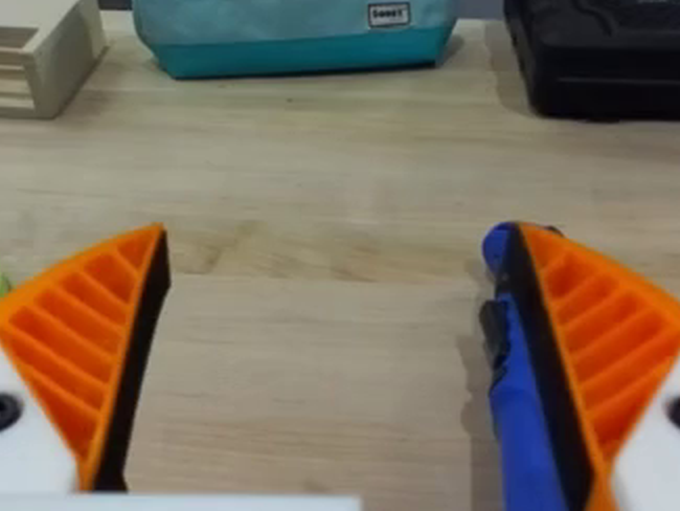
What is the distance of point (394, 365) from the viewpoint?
36.3cm

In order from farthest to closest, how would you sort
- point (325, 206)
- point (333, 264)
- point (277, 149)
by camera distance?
point (277, 149)
point (325, 206)
point (333, 264)

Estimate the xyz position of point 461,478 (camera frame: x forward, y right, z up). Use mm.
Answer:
(321, 50, -91)

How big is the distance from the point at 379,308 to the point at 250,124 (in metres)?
0.187

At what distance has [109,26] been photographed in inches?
24.29

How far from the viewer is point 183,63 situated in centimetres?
54.6

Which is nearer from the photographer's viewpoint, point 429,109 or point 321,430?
point 321,430

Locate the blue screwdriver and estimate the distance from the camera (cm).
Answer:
(528, 445), 28.4 cm

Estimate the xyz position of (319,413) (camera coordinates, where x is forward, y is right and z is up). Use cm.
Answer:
(34.3, -0.9, -6.9)

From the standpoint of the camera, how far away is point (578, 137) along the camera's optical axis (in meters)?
0.502

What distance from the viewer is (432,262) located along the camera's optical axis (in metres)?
0.414

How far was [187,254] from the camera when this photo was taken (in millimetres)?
417

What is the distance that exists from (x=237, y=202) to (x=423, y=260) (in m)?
0.117

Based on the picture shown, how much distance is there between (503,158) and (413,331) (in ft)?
0.526

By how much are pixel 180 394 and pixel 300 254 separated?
0.106m

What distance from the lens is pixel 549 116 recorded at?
0.519 m

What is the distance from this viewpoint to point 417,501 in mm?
314

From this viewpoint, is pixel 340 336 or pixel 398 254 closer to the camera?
pixel 340 336
